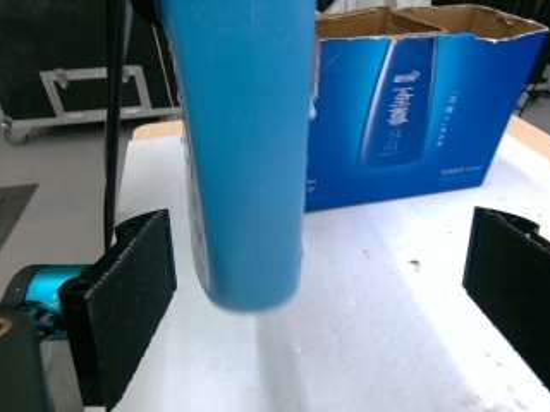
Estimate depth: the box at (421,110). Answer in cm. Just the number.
33
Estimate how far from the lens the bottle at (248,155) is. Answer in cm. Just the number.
11
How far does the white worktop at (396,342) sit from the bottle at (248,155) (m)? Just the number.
0.21
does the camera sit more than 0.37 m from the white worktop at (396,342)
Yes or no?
No
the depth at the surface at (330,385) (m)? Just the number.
0.24
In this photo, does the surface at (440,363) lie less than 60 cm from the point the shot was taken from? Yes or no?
Yes
